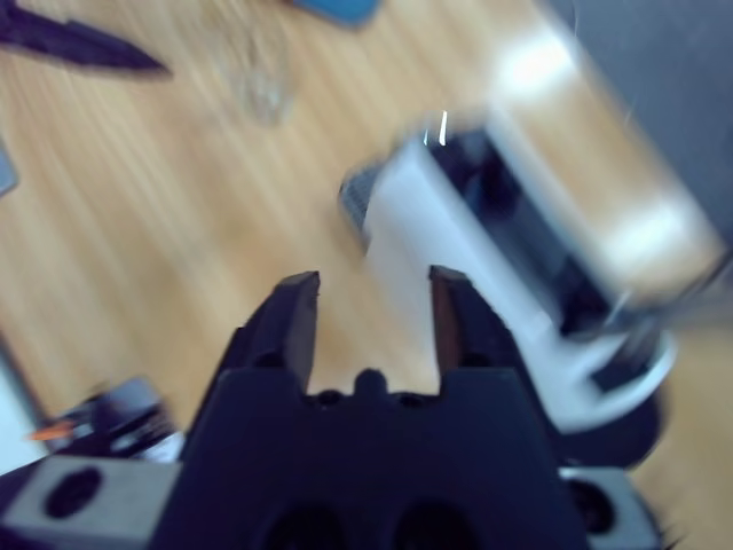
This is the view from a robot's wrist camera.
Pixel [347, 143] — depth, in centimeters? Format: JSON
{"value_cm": 41.9}
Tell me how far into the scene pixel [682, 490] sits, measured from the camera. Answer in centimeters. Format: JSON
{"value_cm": 40.7}
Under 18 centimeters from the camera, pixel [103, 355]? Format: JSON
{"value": false}
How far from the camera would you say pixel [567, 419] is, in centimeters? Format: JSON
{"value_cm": 19.4}
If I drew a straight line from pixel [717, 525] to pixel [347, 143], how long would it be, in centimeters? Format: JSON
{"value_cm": 67.2}
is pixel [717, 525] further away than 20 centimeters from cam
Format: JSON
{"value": true}
